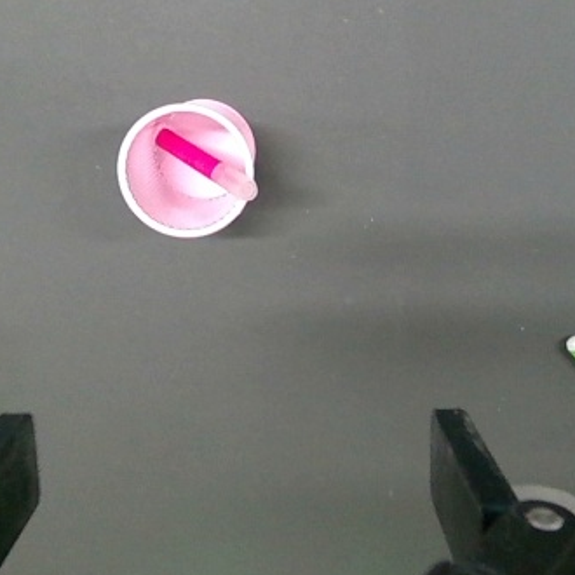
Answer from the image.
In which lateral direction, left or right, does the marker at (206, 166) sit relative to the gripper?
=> left
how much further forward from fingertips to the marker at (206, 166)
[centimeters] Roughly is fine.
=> 31 centimeters
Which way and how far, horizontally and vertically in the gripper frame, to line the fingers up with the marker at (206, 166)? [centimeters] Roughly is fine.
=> 4 centimeters left / 6 centimeters up
